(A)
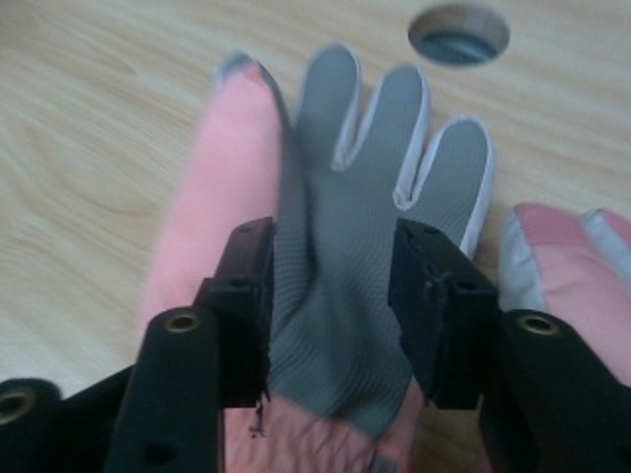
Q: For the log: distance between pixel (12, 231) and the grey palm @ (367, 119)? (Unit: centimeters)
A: 16.7
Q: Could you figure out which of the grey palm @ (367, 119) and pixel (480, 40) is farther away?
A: pixel (480, 40)
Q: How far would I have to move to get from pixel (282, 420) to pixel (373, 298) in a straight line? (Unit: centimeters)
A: 4.2
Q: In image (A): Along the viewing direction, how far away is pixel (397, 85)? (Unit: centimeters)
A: 17.3
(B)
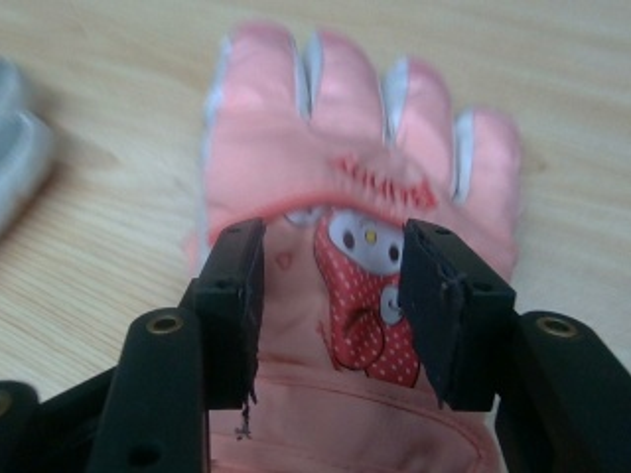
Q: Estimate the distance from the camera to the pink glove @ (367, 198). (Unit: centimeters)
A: 11.5
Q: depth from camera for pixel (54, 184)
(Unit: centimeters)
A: 17.7
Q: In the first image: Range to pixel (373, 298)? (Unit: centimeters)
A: 12.6
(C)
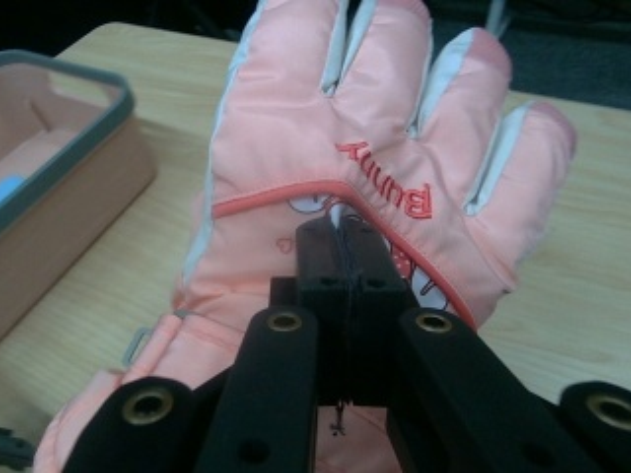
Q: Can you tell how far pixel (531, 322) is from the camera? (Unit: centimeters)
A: 28.4
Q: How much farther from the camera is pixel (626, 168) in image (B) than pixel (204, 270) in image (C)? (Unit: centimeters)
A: 4.8
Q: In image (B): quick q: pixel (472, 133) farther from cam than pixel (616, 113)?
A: No.
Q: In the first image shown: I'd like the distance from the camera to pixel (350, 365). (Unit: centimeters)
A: 11.4
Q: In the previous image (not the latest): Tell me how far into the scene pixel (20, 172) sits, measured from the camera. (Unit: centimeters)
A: 15.6
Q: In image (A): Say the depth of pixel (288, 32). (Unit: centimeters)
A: 23.5
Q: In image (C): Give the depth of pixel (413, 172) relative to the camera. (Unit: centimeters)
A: 12.7
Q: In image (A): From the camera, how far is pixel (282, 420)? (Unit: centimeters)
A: 10.8
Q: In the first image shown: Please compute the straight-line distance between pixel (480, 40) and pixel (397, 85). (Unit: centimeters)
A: 8.7
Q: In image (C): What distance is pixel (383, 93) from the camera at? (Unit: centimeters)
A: 12.9
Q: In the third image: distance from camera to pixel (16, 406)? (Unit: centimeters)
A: 26.9
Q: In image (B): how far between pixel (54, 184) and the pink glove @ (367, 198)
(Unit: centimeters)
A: 14.1
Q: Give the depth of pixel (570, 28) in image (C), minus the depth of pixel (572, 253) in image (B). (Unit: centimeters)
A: 145.2
